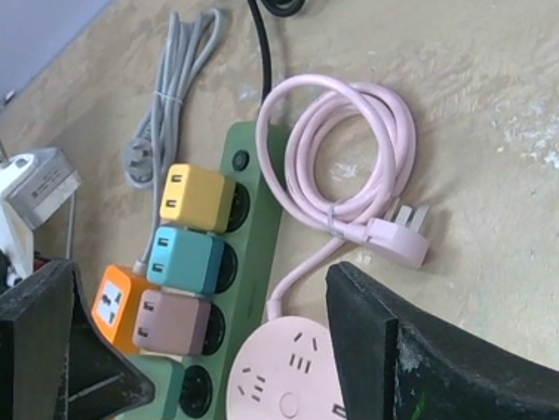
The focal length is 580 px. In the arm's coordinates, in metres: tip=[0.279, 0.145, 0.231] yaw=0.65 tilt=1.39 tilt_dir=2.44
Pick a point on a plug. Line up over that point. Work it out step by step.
Plug: pixel (396, 239)
Where the gripper would land: (542, 356)
Error right in the image ≈ -0.048 m
Error up in the image ≈ 0.066 m
Image right, in the arm's axes = (cos(yaw), sin(yaw)) = (cos(0.65), sin(0.65)) = (0.796, 0.605)
Image up, in the arm's axes = (-sin(yaw), cos(yaw)) = (-0.605, 0.796)
Move = error right × image right + error up × image up = -0.048 × (0.796, 0.605) + 0.066 × (-0.605, 0.796) = (-0.078, 0.023) m
New position = tip + move = (0.279, 0.145) + (-0.078, 0.023) = (0.201, 0.168) m
Length of the move = √((-0.078)² + 0.023²) = 0.081 m
Lined up before the move (within 0.02 m)? 0.081 ≥ 0.02, so no
